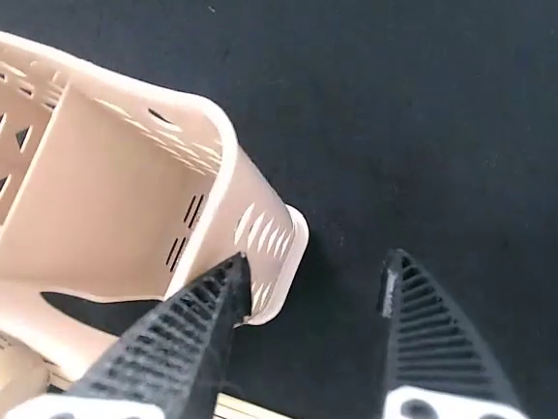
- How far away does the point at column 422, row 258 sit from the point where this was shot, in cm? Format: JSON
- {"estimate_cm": 26.3}
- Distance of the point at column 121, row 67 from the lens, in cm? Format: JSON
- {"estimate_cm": 32.2}
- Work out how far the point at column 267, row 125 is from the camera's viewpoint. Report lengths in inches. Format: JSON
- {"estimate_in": 11.7}
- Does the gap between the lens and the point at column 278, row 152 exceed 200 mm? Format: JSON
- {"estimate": true}
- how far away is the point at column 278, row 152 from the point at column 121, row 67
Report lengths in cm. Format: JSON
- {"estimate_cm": 13.7}
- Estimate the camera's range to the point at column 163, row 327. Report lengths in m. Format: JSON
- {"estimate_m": 0.103}
